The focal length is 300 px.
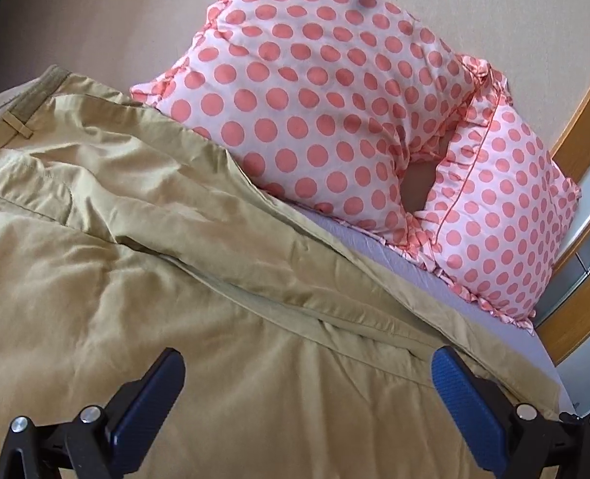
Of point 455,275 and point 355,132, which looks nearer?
point 355,132

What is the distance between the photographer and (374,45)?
14.49 inches

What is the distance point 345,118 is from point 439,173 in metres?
0.249

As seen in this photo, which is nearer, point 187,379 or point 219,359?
point 187,379

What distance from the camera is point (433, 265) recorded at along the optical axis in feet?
1.496

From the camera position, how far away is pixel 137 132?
11.44 inches

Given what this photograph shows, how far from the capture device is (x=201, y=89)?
319mm

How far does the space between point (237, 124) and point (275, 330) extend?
24.4 cm

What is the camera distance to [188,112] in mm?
320

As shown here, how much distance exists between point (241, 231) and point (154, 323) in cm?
12.7

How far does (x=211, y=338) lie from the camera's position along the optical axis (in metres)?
0.175

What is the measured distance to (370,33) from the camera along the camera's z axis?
362mm

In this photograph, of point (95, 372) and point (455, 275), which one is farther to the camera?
point (455, 275)

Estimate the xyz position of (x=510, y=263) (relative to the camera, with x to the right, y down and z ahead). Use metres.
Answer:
(0.393, 0.035, 0.443)

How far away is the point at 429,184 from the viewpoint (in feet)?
1.829

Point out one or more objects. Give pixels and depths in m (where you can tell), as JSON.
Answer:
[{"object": "pale lavender bed sheet", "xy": [359, 238], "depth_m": 0.421}, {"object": "waistband", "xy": [26, 92]}]

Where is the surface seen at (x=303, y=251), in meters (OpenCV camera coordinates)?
(0.008, 0.012, 0.293)

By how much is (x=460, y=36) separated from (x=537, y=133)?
30.8 centimetres
